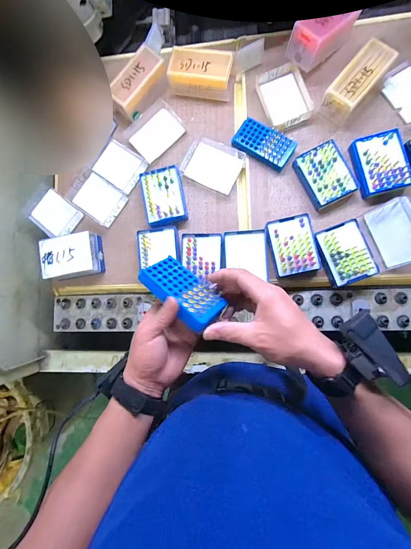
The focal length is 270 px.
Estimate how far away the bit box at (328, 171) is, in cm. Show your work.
Endpoints: (310, 149), (339, 201)
Real size ≈ 10.9 cm
Size in the image = √((339 - 310)² + (201 - 149)²) = 60 px
Distance = focal length × real size / size in the image = 270 × 10.9 / 60 = 49.0 cm
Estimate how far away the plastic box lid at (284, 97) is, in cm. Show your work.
Endpoints: (272, 69), (296, 126)
Real size ≈ 12.1 cm
Size in the image = √((296 - 272)² + (126 - 69)²) = 62 px
Distance = focal length × real size / size in the image = 270 × 12.1 / 62 = 52.7 cm
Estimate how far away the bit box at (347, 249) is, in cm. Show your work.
Endpoints: (334, 226), (355, 282)
Real size ≈ 10.9 cm
Size in the image = √((355 - 334)² + (282 - 226)²) = 60 px
Distance = focal length × real size / size in the image = 270 × 10.9 / 60 = 49.0 cm
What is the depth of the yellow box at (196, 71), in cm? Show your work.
Endpoints: (166, 74), (230, 74)
Real size ≈ 12.9 cm
Size in the image = 230 - 166 = 64 px
Distance = focal length × real size / size in the image = 270 × 12.9 / 64 = 54.4 cm
